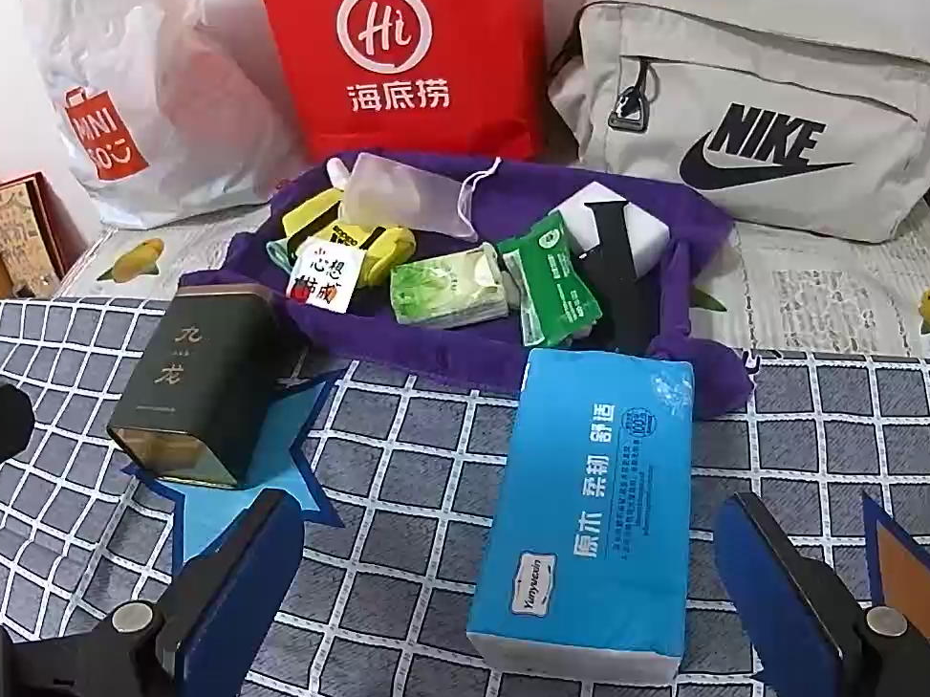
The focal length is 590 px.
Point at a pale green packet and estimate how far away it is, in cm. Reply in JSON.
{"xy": [457, 290], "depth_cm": 38.8}
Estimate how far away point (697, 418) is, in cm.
33.4
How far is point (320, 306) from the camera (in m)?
0.40
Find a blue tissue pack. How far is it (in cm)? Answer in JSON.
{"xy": [584, 571], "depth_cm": 22.4}
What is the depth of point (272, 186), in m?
0.55
